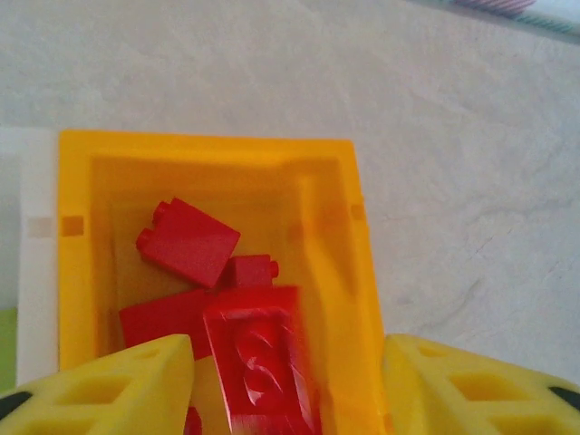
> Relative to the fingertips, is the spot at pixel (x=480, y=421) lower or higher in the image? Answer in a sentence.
The spot at pixel (x=480, y=421) is lower in the image.
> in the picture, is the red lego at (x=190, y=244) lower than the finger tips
No.
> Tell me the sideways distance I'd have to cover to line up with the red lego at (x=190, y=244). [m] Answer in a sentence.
It's 0.047 meters to the left.
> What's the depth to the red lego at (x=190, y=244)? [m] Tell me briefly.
Maybe 0.175 meters.
